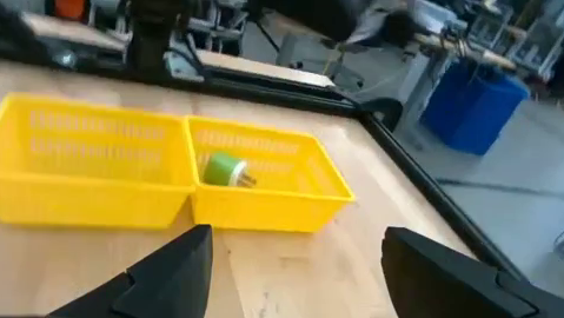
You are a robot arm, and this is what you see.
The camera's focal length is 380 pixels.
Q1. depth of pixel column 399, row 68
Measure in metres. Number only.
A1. 3.7

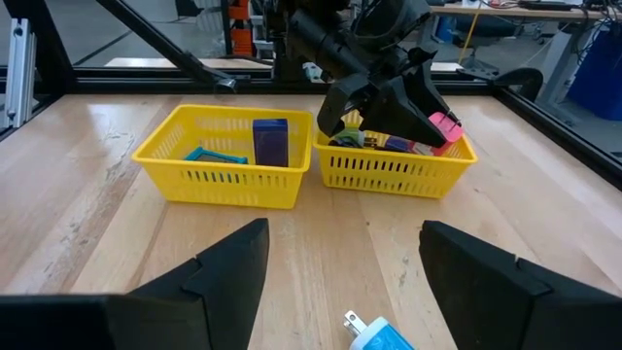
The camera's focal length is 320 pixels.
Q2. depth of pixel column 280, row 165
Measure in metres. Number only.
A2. 0.3

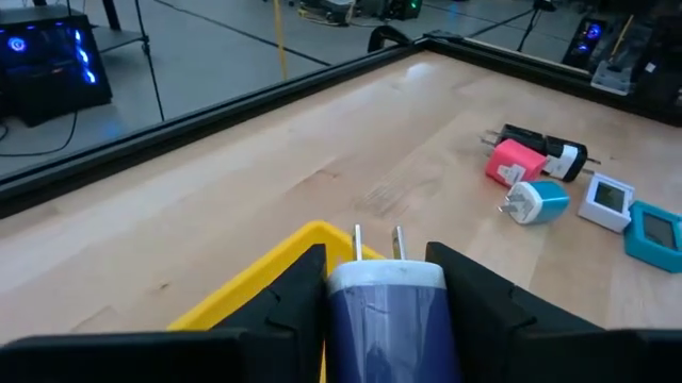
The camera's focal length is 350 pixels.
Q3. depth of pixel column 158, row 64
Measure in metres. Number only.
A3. 2.5

